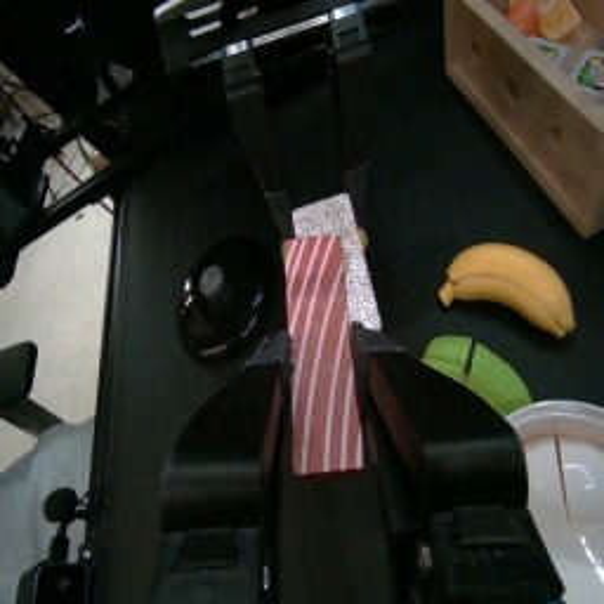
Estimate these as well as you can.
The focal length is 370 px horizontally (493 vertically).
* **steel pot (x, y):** not in view
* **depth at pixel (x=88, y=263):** 177.8 cm
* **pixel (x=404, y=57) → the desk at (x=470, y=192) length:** 19.8 cm
